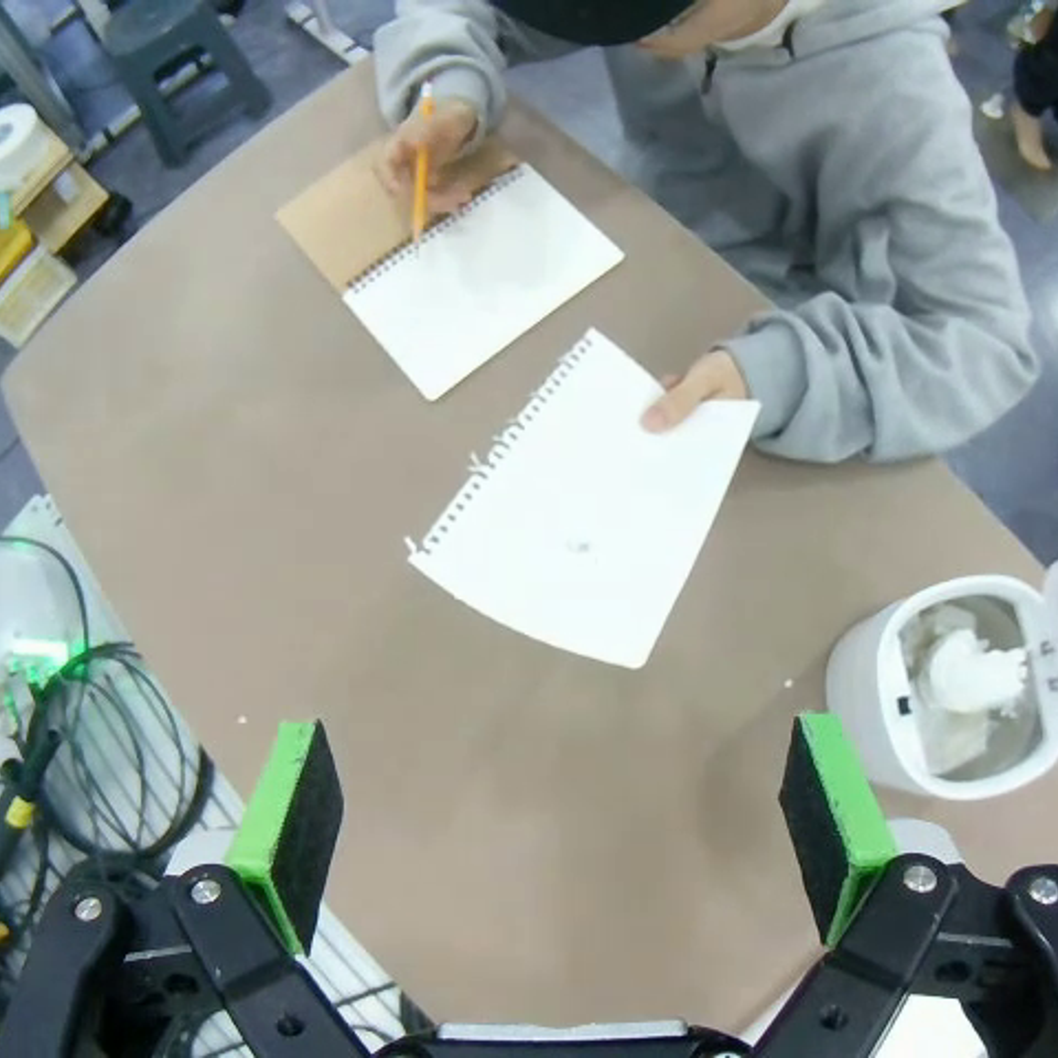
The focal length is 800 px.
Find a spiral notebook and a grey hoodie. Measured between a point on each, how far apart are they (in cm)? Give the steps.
Spiral notebook: pixel (574, 530), depth ≈ 44.2 cm
Grey hoodie: pixel (818, 155), depth ≈ 59.6 cm
Difference in the image plane ≈ 36.5 cm
Depth difference = 59.6 - 44.2 = 15.4 cm
Straight-line distance = √(difference in the image plane² + depth difference²) = √(36.5² + 15.4²) = 39.6 cm
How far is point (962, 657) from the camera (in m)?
0.471
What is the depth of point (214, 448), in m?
0.628
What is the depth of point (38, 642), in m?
0.663
